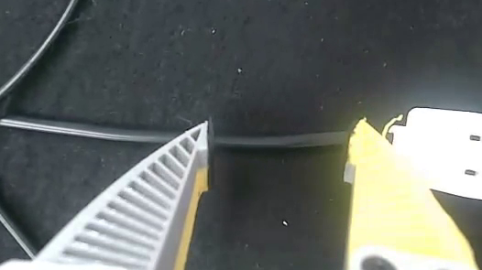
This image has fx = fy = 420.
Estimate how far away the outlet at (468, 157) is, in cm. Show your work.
Actual size: about 3.0 cm
Edge pixels: (462, 197), (475, 112)
Size in the image = sqrt((475 - 462)^2 + (197 - 112)^2) = 86 px
Depth = focal length * actual size / size in the image = 420 * 3.0 / 86 = 14.7 cm
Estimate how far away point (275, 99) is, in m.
0.154
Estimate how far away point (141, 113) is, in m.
0.144
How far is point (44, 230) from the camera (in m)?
0.137
